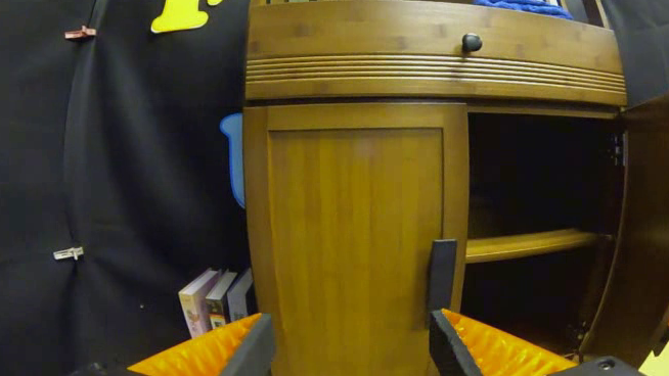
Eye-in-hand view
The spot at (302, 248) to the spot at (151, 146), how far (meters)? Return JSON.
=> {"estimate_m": 0.635}
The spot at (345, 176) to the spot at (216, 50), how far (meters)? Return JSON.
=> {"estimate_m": 0.641}
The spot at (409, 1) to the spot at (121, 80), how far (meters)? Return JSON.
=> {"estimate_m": 0.821}
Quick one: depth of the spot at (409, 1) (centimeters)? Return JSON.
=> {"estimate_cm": 35.3}
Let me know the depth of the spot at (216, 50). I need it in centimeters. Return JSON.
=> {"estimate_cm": 76.8}
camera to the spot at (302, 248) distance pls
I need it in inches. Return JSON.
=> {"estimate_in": 16.2}
